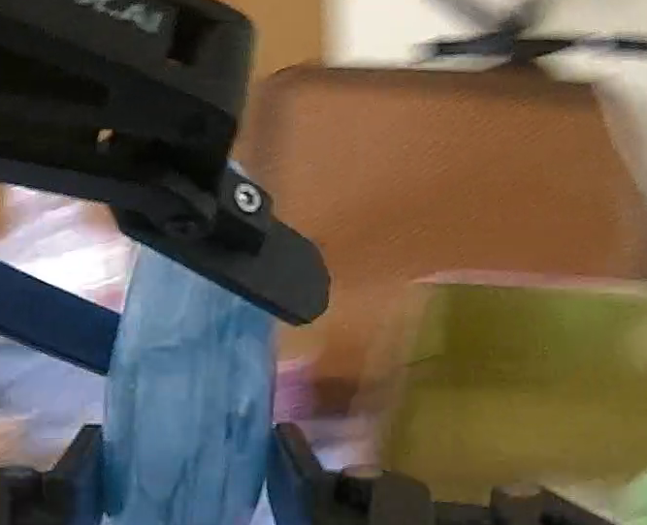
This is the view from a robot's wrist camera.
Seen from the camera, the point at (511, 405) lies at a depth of 16.8in.
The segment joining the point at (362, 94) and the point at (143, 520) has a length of 20.2in.
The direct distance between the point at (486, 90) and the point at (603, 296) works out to 8.9in.
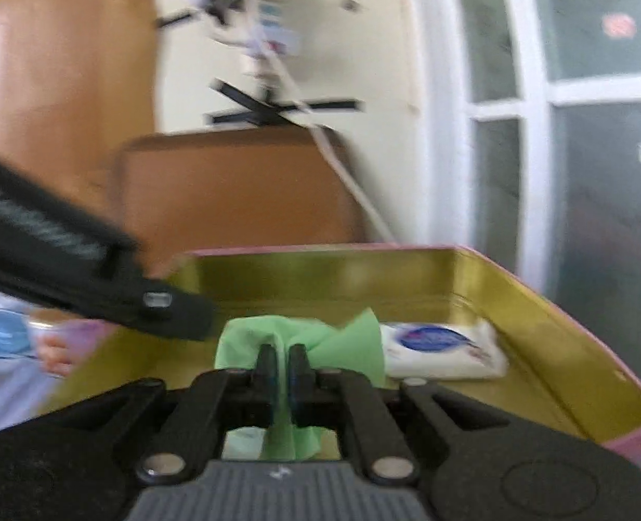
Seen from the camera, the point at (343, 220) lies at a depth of 21.9in.
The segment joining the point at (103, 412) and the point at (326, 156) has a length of 20.4in.
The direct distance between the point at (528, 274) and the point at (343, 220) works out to 10.7in.
